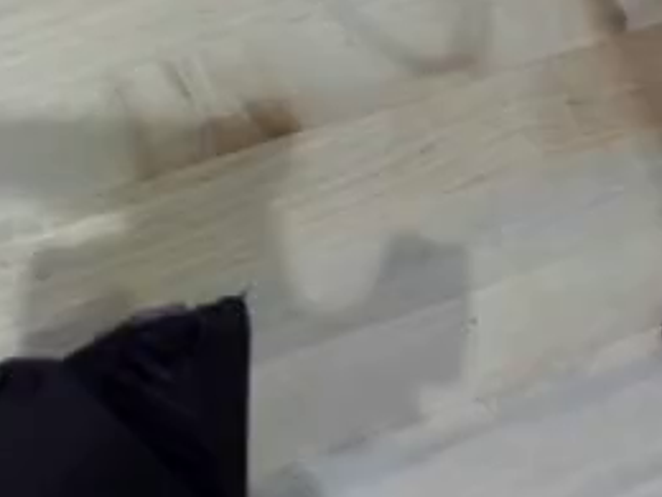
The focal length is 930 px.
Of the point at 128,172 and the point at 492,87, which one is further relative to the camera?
the point at 492,87

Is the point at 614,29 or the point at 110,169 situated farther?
the point at 614,29

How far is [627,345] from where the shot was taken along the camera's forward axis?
45.3 cm

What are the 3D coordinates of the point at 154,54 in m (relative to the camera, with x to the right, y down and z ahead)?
(-0.075, -0.082, 0.390)

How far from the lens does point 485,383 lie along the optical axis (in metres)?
0.434

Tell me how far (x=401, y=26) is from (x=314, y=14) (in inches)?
1.57

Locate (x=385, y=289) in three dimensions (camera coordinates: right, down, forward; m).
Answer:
(0.024, 0.018, 0.420)

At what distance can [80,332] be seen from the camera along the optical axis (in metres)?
0.385

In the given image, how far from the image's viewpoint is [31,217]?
0.378 metres

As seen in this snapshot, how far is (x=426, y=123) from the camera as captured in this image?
423 mm

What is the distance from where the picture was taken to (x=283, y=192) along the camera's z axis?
40.6cm

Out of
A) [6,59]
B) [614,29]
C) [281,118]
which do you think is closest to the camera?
[6,59]

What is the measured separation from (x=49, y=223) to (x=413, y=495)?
0.203 meters

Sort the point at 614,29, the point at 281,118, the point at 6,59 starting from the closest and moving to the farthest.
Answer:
the point at 6,59 < the point at 281,118 < the point at 614,29

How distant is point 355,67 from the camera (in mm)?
413

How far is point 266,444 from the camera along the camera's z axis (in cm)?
40.7

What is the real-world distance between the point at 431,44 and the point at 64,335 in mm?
206

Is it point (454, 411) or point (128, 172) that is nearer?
point (128, 172)

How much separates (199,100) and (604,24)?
0.194 m

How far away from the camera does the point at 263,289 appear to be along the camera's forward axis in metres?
0.405

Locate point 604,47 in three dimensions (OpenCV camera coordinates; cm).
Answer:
(12.6, -9.3, 44.5)

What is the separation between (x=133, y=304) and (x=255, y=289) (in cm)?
5.4

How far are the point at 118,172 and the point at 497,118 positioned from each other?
17.4cm
